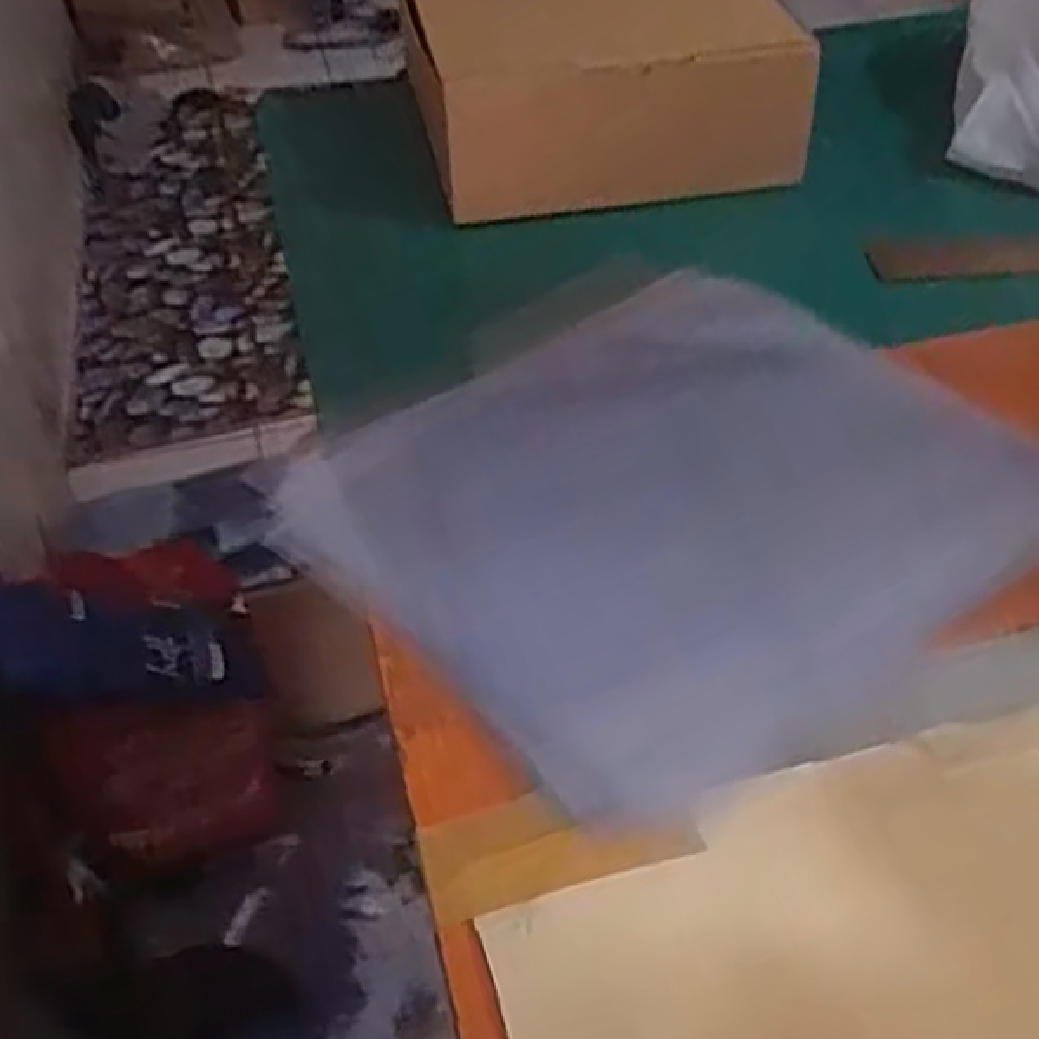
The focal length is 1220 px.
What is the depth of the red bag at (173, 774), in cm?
123.8
